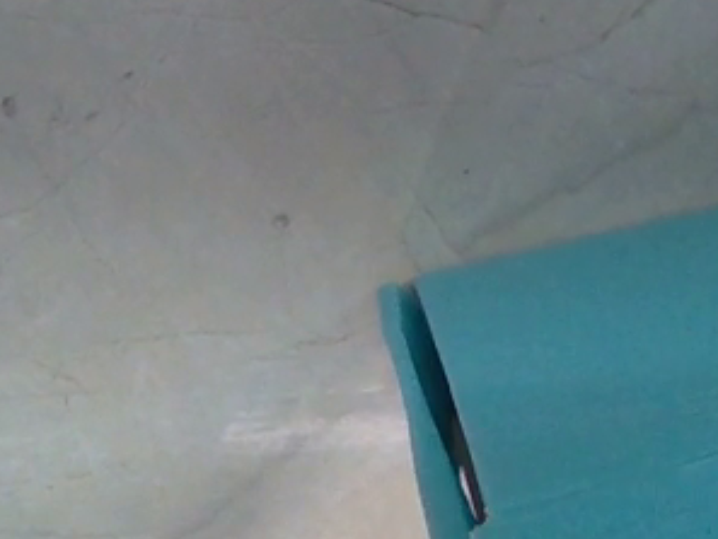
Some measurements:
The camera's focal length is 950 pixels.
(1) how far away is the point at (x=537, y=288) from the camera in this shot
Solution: 19.4 centimetres.
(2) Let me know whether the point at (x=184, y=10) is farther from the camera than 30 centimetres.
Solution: No.
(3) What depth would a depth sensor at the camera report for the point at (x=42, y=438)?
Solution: 23.9 centimetres.
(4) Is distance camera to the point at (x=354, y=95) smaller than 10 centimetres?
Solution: No.
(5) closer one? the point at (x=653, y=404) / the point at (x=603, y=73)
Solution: The point at (x=653, y=404).
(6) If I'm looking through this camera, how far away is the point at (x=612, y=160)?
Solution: 22.2 centimetres.
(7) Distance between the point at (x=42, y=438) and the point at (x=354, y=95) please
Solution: 11.1 centimetres.
